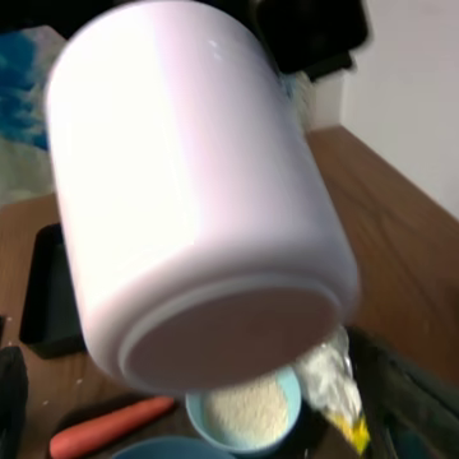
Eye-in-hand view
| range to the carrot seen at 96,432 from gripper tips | 41 centimeters |
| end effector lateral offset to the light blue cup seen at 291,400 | right 10 centimeters |
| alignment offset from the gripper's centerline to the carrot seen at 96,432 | left 10 centimeters / down 32 centimeters |
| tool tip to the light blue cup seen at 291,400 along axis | 24 centimeters |
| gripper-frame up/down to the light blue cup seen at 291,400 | down 27 centimeters |
